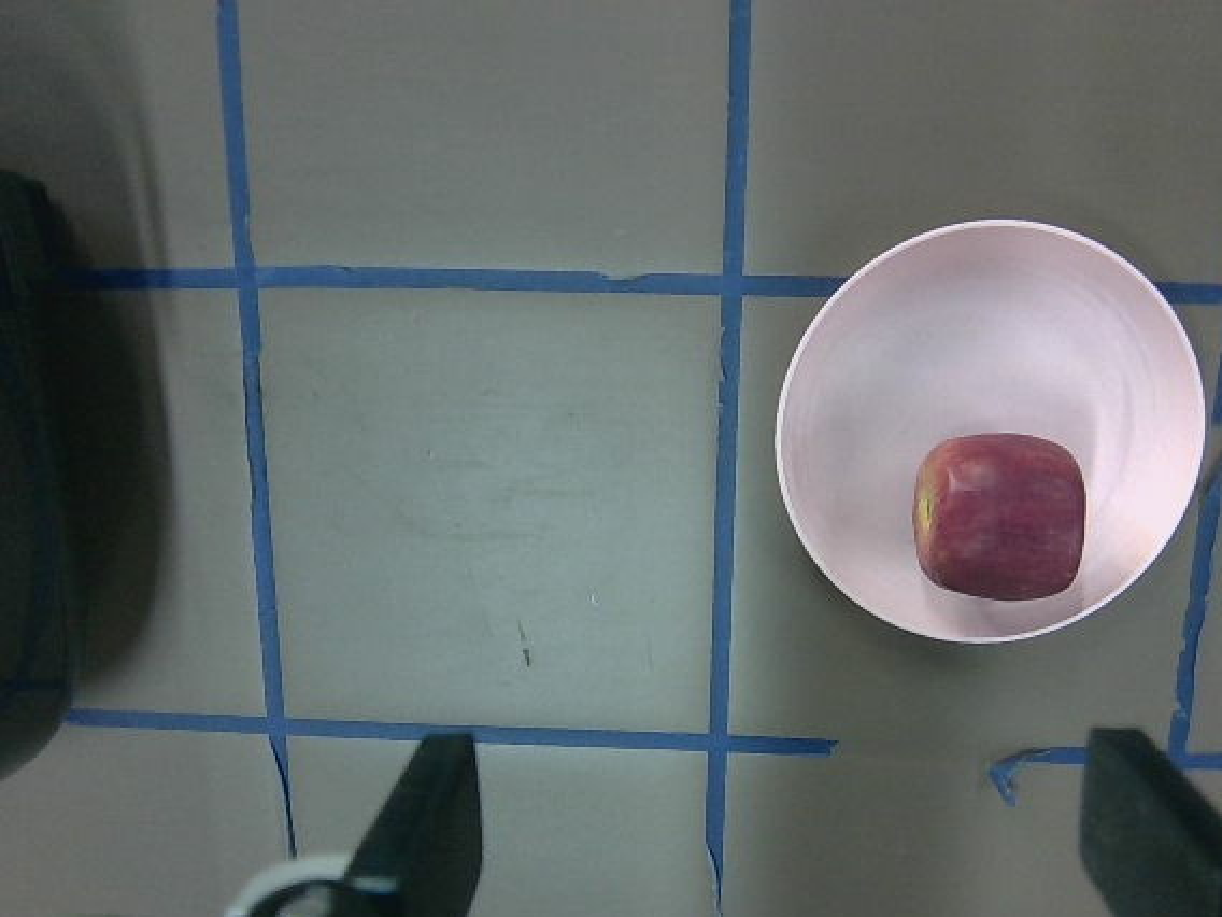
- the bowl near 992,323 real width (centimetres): 19.3
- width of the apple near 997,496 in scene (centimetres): 7.2
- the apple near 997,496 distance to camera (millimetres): 418
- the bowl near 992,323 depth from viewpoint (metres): 0.473
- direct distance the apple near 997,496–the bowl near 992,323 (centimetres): 10.0
